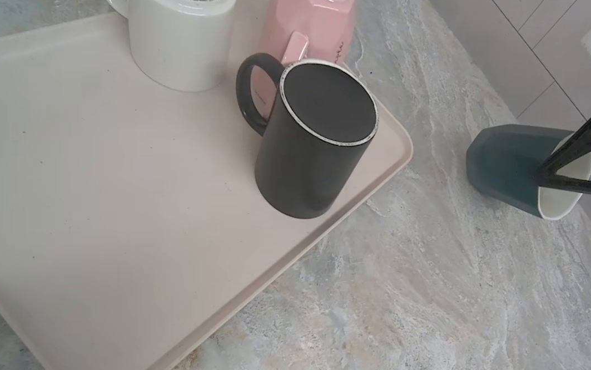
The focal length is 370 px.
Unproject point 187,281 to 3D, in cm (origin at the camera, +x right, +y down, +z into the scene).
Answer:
(-7.8, 6.9, 28.5)

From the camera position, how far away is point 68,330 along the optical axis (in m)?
0.25

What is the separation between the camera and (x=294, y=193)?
12.36 inches

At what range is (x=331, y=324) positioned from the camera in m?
0.30

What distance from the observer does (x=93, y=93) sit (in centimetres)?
34.9

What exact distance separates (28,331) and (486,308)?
37.3 centimetres

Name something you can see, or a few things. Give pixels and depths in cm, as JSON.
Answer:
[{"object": "tray", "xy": [34, 215], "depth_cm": 28.3}]

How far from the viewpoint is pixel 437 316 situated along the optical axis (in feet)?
1.07

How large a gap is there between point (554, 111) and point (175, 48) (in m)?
0.55

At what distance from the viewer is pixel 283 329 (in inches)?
11.20

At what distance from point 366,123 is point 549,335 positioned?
0.30m

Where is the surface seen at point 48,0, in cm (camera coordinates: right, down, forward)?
(-21.3, -14.8, 39.2)

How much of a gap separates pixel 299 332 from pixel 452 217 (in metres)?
0.22

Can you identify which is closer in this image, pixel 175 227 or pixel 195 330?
pixel 195 330

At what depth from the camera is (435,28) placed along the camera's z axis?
59.8cm

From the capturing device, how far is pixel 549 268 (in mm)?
403

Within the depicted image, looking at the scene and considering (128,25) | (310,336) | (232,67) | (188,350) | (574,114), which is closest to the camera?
(188,350)

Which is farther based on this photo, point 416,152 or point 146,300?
point 416,152
